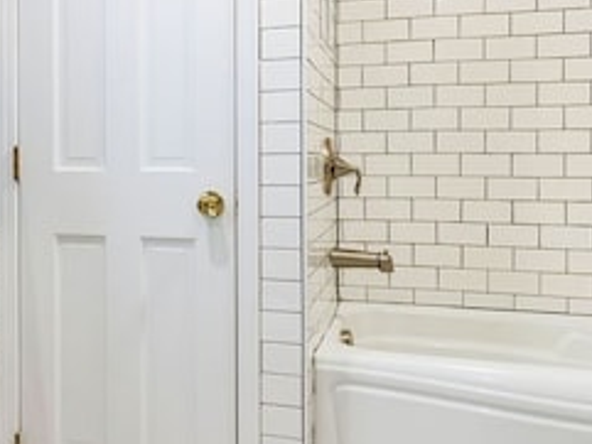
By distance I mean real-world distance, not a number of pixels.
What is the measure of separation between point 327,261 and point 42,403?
0.97m

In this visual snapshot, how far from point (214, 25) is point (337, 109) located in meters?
0.97

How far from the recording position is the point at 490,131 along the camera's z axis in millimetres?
2900

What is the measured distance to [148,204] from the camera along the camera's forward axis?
2123 mm

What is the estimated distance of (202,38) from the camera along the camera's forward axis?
206 cm

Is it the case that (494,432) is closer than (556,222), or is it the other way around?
(494,432)

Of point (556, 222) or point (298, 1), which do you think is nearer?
point (298, 1)

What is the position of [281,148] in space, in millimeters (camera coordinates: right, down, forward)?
(-45, -190, 2052)

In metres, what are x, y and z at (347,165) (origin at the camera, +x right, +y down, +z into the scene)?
(0.16, -0.20, 2.77)

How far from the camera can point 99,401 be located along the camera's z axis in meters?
2.20

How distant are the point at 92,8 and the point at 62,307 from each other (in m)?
0.85

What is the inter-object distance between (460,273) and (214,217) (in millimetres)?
1162

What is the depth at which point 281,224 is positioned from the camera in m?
2.07

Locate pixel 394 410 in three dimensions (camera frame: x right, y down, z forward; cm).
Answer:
(24, 49, 224)

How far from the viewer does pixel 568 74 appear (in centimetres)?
285

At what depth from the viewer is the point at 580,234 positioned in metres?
2.90

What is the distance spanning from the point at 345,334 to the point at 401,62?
3.25ft

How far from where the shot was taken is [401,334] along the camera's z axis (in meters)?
2.90

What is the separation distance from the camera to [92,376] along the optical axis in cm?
219

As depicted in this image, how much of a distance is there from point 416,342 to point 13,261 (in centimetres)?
142

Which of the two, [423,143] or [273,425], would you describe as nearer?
[273,425]
